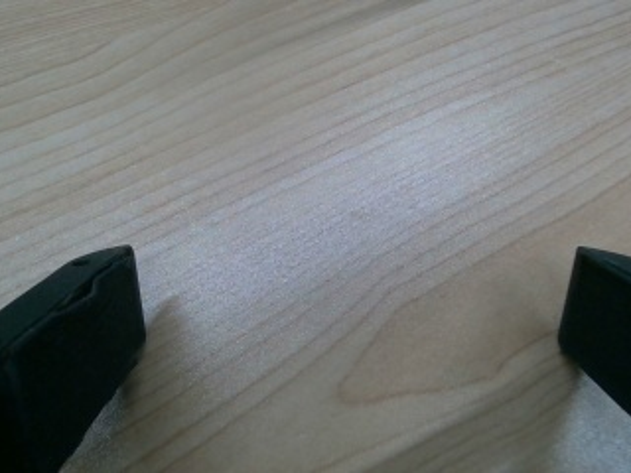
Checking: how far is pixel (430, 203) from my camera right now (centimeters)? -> Looks like 11.3 cm.
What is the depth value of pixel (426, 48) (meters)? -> I'd estimate 0.139 m.
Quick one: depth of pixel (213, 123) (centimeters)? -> About 12.3 cm.
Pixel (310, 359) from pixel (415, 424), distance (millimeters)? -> approx 25 mm
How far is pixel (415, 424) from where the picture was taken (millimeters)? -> About 89 mm.
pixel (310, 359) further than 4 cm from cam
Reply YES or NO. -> YES
